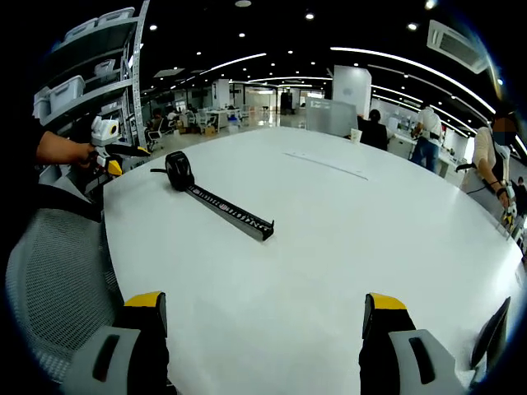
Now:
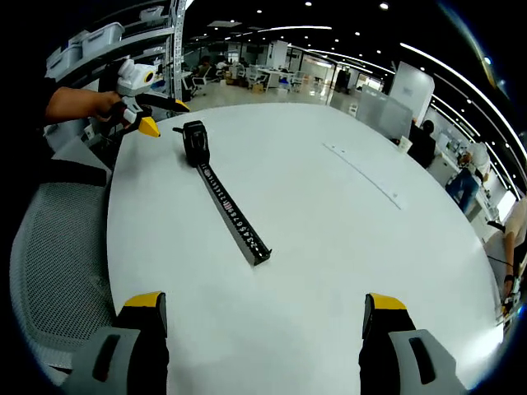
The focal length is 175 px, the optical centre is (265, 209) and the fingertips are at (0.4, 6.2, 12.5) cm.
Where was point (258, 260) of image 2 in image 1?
[266, 234]
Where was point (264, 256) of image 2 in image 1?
[268, 230]
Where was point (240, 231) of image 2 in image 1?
[242, 220]
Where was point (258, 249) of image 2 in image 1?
[262, 226]
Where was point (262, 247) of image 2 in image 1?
[264, 223]
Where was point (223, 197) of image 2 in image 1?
[217, 203]
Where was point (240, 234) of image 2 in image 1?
[242, 222]
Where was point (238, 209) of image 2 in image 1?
[234, 206]
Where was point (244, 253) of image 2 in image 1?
[250, 234]
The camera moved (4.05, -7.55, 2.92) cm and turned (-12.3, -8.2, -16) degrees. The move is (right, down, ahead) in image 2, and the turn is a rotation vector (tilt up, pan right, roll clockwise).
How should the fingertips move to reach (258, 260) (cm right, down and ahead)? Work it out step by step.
Match in image 1: (266, 234)
Lens distortion: small
With the camera's turn undone = (266, 234) rotated by (12.3, 8.2, 16) degrees = (289, 200)
Parallax in y = 200 − 260 = -60 px
Pixels from centre = 200 − 209 = -9 px
Depth = (focal length × move down − pixels from centre × move ahead) / parallax = (175 × (-7.55) − (-9) × 2.92) / (-60) = (-1321.25 − (-26.28)) / (-60) = -1294.97 / (-60) = 21.6 cm
Right of the camera ≈ -1.0 cm
Down from the camera ≈ 6.4 cm
From the fingertips = (right, down, depth) − fingertips = (-1.0, 6.4, 21.6) − (0.4, 6.2, 12.5) = (-1.4, 0.2, 9.1) cm
Between the fingers? no
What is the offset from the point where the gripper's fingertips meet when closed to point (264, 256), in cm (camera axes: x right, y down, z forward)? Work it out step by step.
Match in image 1: (268, 230)
Lens distortion: small
With the camera's turn undone = (268, 230) rotated by (12.3, 8.2, 16) degrees = (292, 196)
Parallax in y = 196 − 256 = -60 px
Pixels from centre = 196 − 209 = -13 px
Depth = (focal length × move down − pixels from centre × move ahead) / parallax = (175 × (-7.55) − (-13) × 2.92) / (-60) = (-1321.25 − (-37.96)) / (-60) = -1283.29 / (-60) = 21.4 cm
Right of the camera = (x − centre x) × depth / focal length = (264 − 265) × 21.4 / 175 = -0.1 cm
Down from the camera = (y − centre y) × depth / focal length = (256 − 209) × 21.4 / 175 = 5.7 cm
From the fingertips = (right, down, depth) − fingertips = (-0.1, 5.7, 21.4) − (0.4, 6.2, 12.5) = (-0.5, -0.5, 8.9) cm
Between the fingers? no
